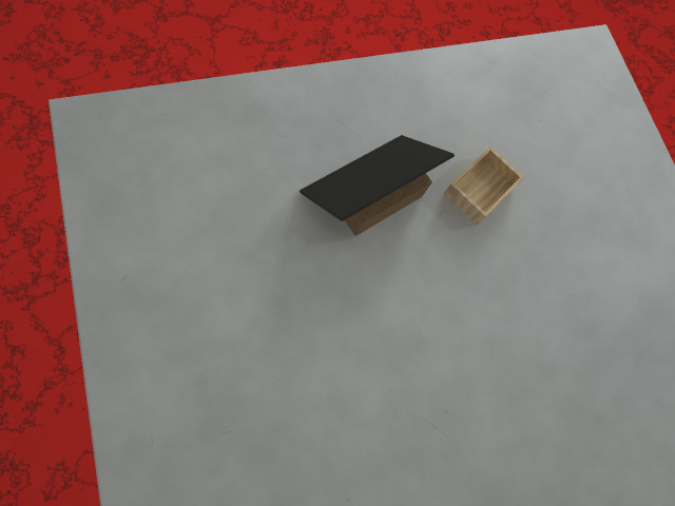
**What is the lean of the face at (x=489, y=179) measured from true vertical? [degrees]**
90

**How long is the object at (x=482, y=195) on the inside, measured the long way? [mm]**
63

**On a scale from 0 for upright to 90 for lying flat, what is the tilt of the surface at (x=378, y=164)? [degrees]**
47

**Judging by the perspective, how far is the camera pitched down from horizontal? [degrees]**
71

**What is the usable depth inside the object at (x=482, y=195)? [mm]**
22

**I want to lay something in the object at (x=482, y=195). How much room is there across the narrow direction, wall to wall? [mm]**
45

